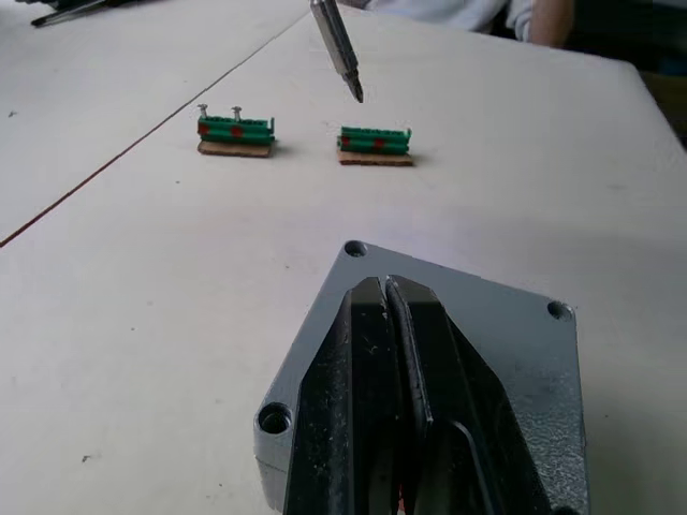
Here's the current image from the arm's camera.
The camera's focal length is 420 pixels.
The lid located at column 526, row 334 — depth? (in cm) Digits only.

12.6

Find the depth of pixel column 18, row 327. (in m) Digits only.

0.171

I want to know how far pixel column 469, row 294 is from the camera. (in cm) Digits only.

13.5

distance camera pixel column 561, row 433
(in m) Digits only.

0.105

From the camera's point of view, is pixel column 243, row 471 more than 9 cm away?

yes

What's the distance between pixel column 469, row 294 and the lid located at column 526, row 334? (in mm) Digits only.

20

